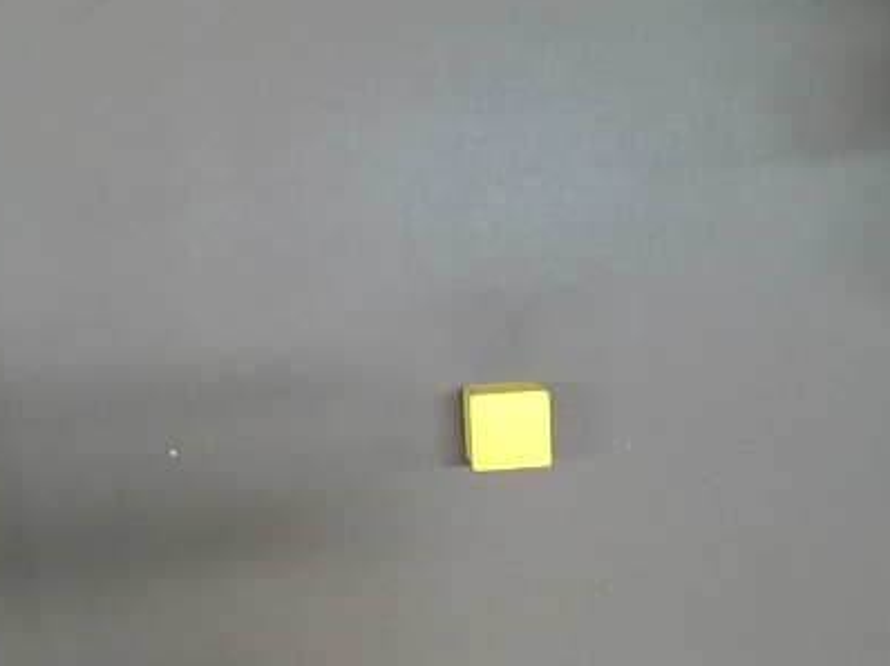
The width of the block is 0.06 meters.
The camera sees the block at a depth of 0.54 meters.
